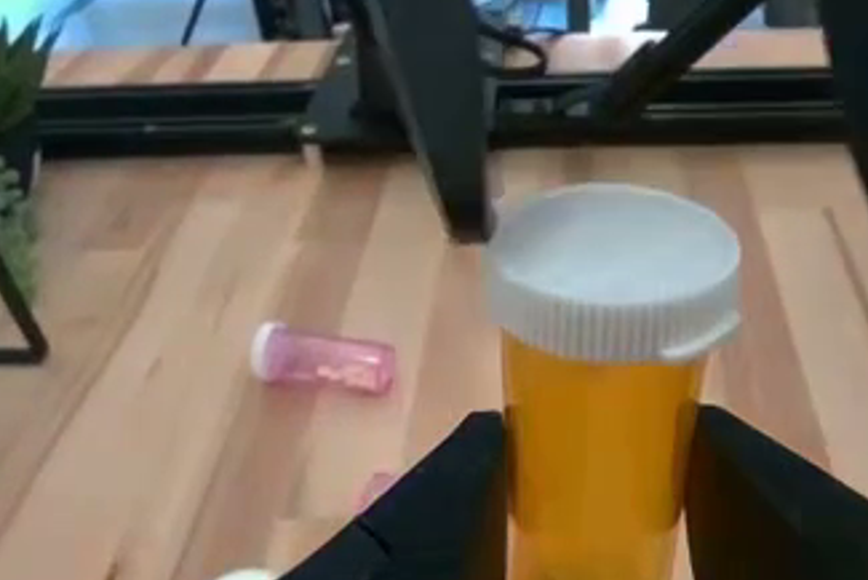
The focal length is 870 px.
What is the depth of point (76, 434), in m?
0.39
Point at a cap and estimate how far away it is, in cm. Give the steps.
Location: (612, 255)
Edges: (487, 273), (738, 273)
Span in pixels = 738 − 487 = 251 px
Actual span ≈ 2.4 cm
Distance from the camera = focal length × actual span ÷ span in pixels = 870 × 2.4 ÷ 251 = 8.3 cm
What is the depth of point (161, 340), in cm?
43.5
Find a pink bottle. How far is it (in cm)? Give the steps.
Location: (297, 356)
Edges: (251, 350), (395, 365)
Span in pixels = √((395 − 251)² + (365 − 350)²) = 145 px
Actual span ≈ 6.7 cm
Distance from the camera = focal length × actual span ÷ span in pixels = 870 × 6.7 ÷ 145 = 40.2 cm
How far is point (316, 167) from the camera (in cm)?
56.5
